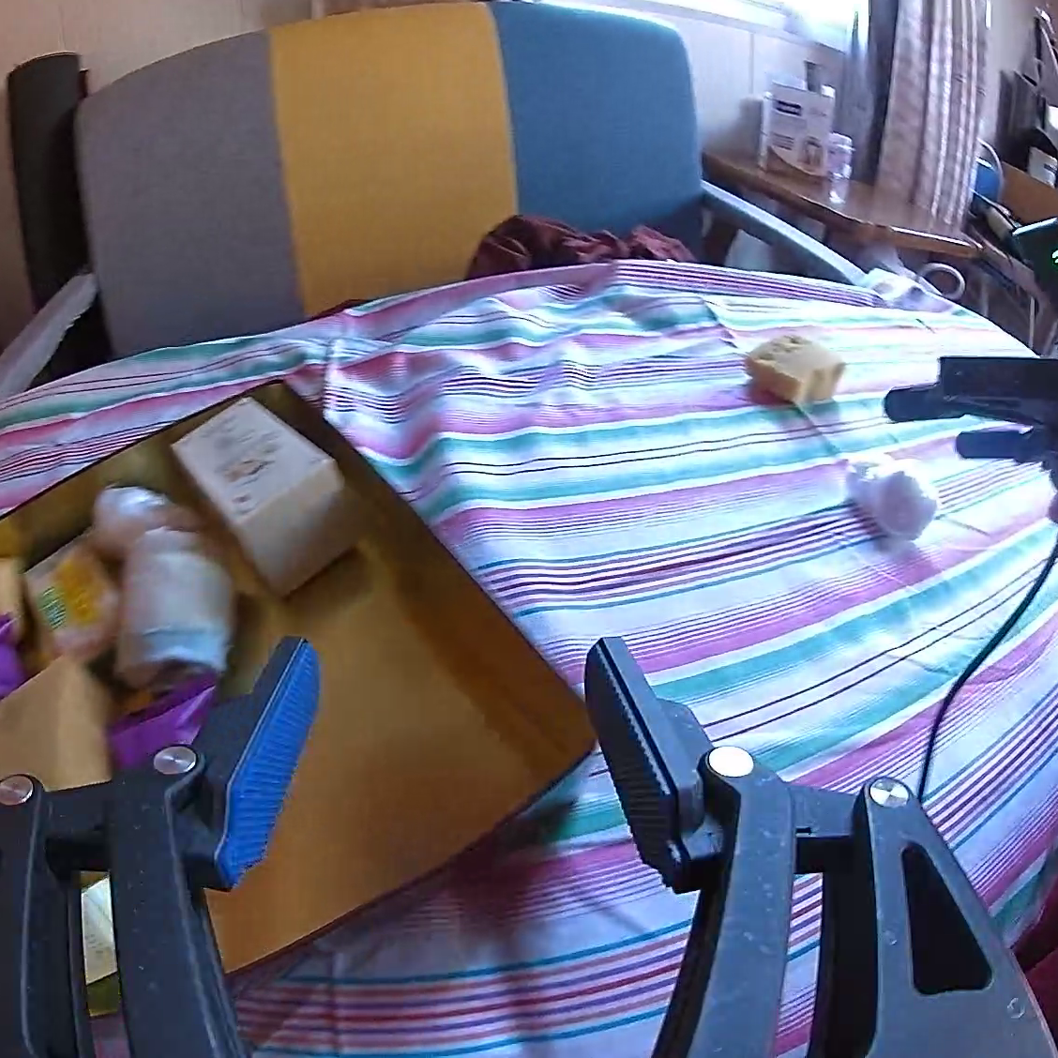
- dist the block near 793,367 to the dark red cloth near 577,243 (millimetres)?
- About 379 millimetres.
- quick check: the cluttered side table near 868,205 or the gold tray near 389,665 closer to cam?
- The gold tray.
- What would you say the width of the cream box near 267,491 is (millimetres)?
- About 56 millimetres.
- Taking depth into account, what's the distance between the gold tray near 389,665 and the wrapped roll near 173,604 (millimetres)?
- About 96 millimetres.
- Estimate how far the cream box near 267,491 lies from the cluttered side table near 868,205 in the physical scene. Measure in millimetres.
- About 1282 millimetres.
